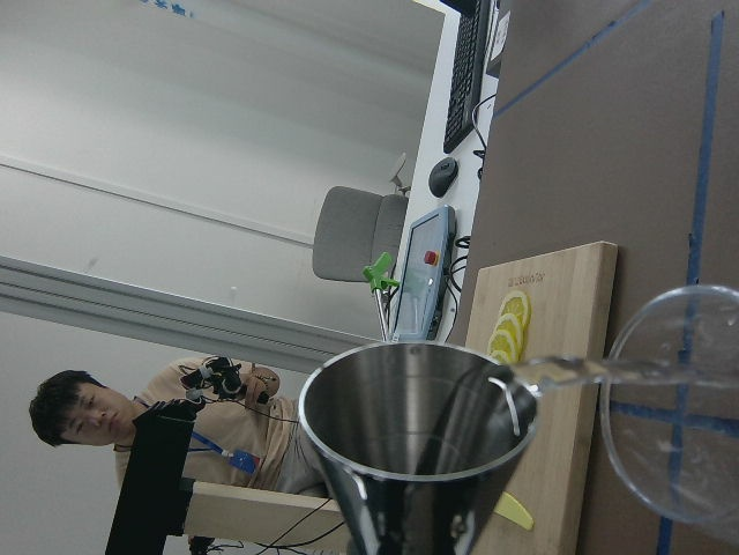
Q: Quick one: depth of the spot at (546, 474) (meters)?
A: 0.47 m
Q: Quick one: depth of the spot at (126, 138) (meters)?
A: 2.56 m
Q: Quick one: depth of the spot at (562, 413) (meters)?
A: 0.47 m
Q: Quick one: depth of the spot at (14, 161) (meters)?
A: 2.40 m
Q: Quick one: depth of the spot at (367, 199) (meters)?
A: 2.38 m
